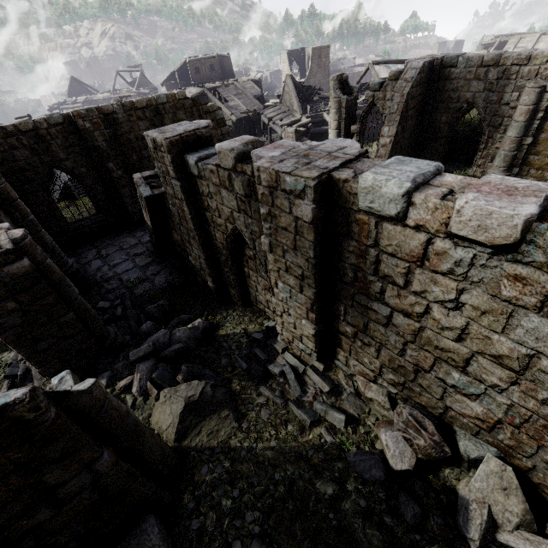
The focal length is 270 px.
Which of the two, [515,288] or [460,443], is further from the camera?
[460,443]

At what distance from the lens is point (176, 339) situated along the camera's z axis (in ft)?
25.4

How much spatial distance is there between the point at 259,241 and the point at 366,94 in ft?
51.2

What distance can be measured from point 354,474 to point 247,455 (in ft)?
6.53

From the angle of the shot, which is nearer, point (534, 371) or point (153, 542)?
point (534, 371)

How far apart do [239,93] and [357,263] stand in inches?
1601

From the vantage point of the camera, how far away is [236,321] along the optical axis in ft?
29.3

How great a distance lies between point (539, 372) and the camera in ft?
9.97

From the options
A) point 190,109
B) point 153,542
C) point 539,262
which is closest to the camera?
point 539,262

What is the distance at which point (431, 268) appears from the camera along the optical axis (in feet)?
11.1

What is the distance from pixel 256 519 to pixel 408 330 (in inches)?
153

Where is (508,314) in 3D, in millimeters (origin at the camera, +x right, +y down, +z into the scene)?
(2547, 442, 2980)

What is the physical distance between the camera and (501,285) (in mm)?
2883

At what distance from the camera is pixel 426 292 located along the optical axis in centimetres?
360

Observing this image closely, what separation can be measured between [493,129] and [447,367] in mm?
14724

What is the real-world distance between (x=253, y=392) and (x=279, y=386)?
24.9 inches

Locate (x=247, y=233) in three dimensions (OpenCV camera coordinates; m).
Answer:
(-0.61, -0.96, 6.44)

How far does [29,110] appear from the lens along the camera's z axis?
78.9 m

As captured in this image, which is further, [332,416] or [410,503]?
[332,416]

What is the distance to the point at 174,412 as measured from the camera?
5.80 metres

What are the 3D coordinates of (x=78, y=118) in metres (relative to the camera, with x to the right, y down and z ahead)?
(-9.19, -7.30, 12.87)

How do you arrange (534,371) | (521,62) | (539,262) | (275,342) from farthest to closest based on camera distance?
(521,62)
(275,342)
(534,371)
(539,262)

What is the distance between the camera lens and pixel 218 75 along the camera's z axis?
145 feet
